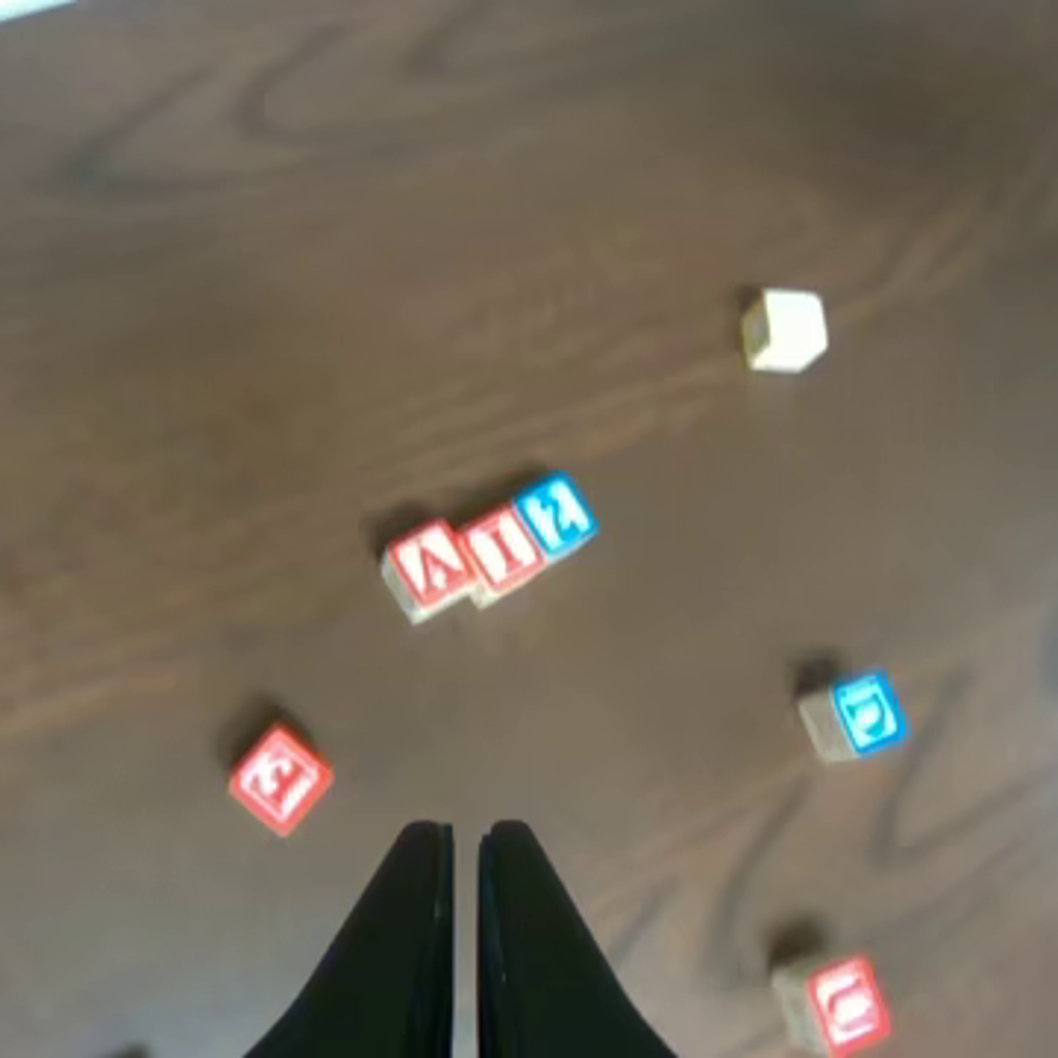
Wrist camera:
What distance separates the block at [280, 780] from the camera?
37.1 centimetres
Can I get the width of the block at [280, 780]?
3.2 centimetres
